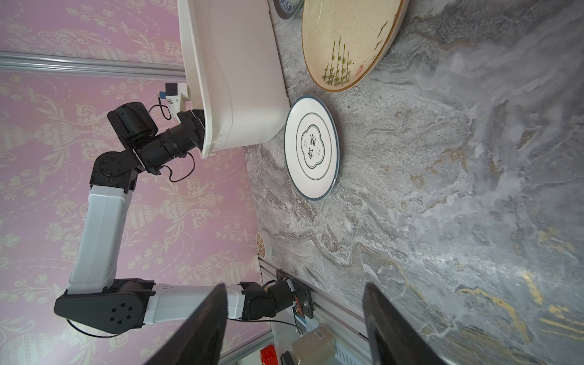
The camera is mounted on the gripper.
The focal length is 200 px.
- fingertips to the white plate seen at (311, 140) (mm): 320
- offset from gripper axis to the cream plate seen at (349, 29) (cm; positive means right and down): +7.5, -13.3
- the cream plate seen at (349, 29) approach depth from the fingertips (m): 0.267
